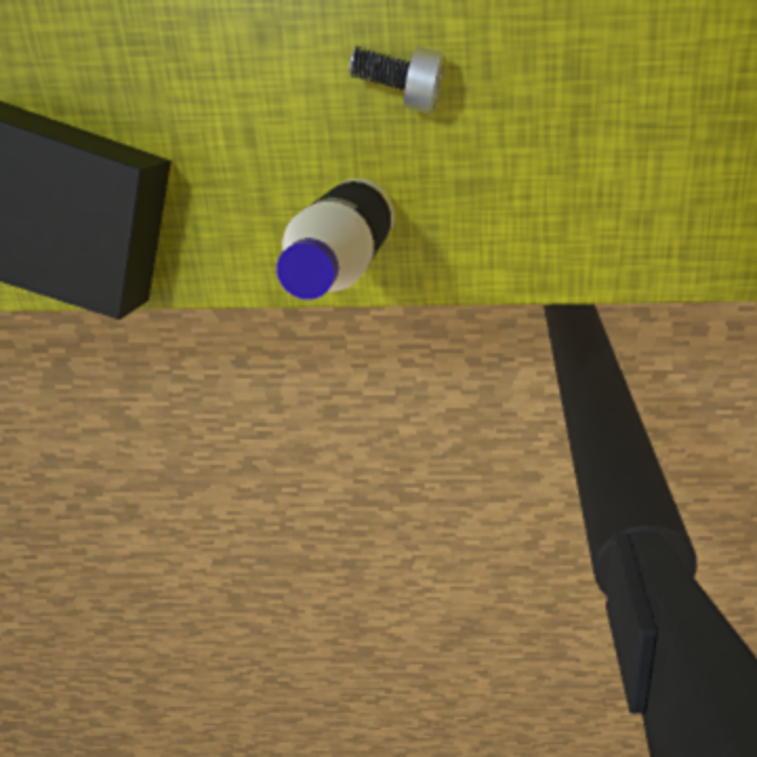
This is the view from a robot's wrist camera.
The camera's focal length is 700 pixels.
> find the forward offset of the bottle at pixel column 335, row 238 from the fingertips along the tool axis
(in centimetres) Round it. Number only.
29
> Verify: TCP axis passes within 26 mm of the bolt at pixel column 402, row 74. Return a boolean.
false
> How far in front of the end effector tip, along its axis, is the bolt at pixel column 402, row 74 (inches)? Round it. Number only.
16
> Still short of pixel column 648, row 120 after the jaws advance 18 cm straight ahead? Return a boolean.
true
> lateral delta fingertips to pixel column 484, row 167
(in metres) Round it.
0.04 right
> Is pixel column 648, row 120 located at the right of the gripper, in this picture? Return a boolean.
true
